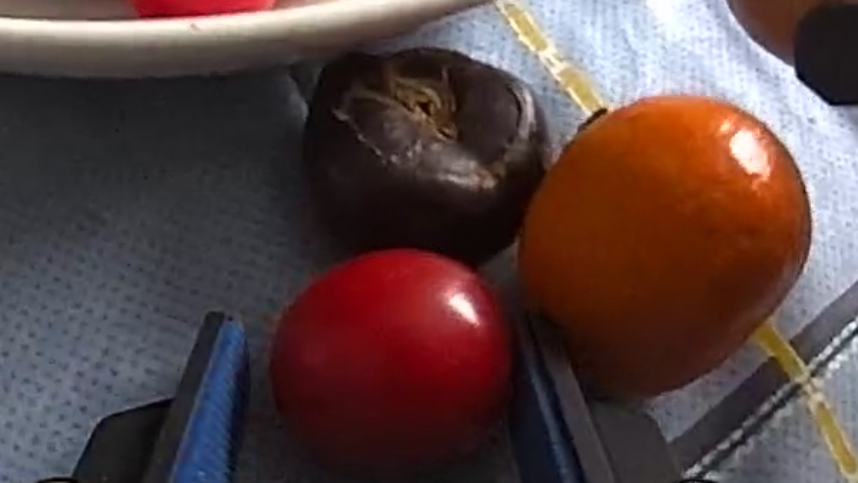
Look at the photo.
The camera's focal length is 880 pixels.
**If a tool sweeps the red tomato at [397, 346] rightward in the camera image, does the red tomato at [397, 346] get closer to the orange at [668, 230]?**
Yes.

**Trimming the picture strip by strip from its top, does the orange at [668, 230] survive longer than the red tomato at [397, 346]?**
No.

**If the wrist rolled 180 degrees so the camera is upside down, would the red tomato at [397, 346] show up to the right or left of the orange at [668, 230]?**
Right.

